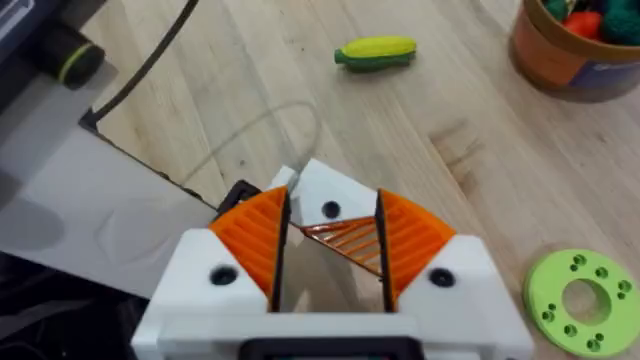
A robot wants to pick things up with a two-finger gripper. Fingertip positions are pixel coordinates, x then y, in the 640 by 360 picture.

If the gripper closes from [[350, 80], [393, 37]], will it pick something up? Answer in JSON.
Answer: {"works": true}

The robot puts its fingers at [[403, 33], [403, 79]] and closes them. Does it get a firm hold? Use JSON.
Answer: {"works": true}

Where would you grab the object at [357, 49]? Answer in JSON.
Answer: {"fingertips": [[378, 32], [382, 84]]}

